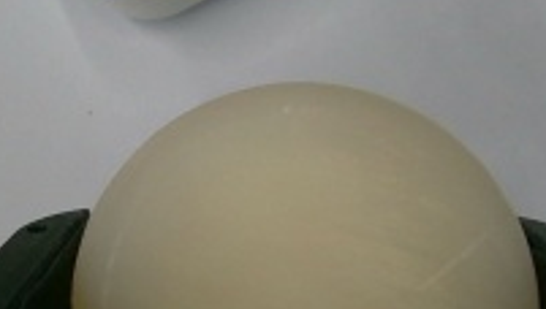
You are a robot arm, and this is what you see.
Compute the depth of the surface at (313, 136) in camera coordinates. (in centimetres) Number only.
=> 7.7
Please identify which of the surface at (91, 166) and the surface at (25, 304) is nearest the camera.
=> surface at (25, 304)
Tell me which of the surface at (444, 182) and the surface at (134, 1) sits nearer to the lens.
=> surface at (444, 182)
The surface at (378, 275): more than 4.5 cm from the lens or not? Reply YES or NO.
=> YES.
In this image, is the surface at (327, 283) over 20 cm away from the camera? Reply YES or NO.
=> NO.
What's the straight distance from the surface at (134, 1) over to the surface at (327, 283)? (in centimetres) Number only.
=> 13.1
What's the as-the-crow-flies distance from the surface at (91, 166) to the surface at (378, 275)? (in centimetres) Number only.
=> 14.4
